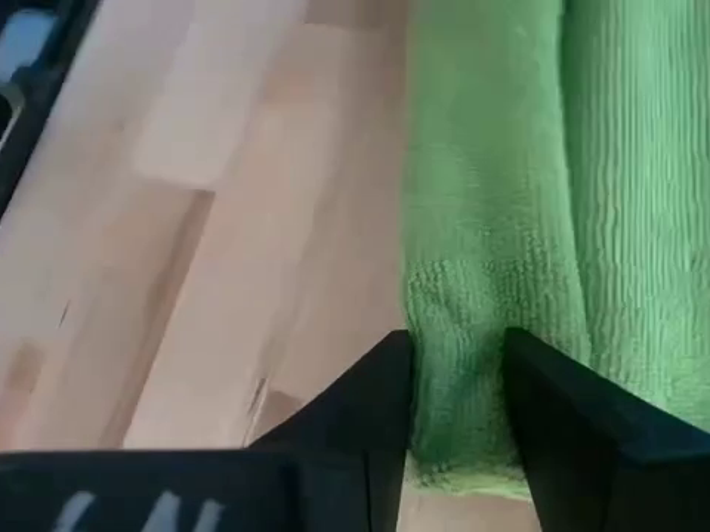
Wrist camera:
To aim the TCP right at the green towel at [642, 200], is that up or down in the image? Up from the camera's view.
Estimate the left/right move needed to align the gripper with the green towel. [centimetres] It's 4.6 cm right.
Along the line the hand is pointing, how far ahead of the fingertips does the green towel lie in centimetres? 1.8 cm in the pointing direction.
